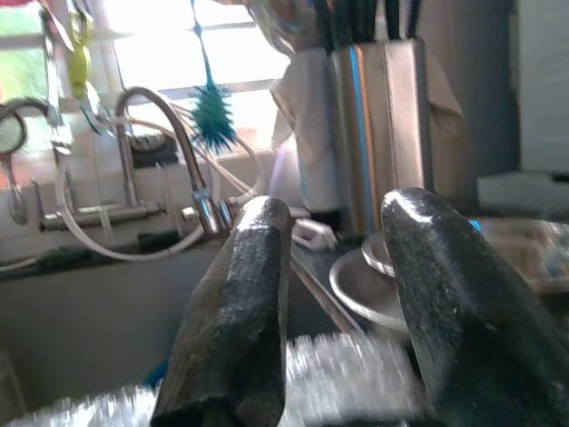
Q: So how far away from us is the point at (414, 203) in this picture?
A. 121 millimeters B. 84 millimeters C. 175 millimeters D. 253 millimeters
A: B. 84 millimeters
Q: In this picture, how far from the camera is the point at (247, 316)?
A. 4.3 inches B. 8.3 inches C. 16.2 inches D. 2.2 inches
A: D. 2.2 inches
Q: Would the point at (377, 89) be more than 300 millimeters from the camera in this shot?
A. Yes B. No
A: A. Yes
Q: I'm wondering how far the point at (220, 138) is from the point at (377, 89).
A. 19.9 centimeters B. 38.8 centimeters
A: A. 19.9 centimeters
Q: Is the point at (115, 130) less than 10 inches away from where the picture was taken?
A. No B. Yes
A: A. No
